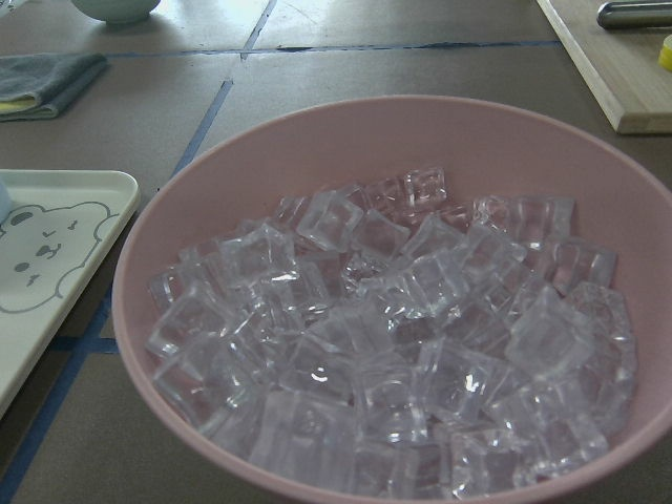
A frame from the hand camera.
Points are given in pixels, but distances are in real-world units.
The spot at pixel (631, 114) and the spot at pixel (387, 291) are 286 mm apart.
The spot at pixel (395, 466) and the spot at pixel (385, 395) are 25 mm apart.
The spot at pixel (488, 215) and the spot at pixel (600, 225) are 47 mm apart.
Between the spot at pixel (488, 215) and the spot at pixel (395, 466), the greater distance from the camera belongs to the spot at pixel (488, 215).
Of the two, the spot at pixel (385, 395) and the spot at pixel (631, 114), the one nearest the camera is the spot at pixel (385, 395).
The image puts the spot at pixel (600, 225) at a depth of 215 mm.
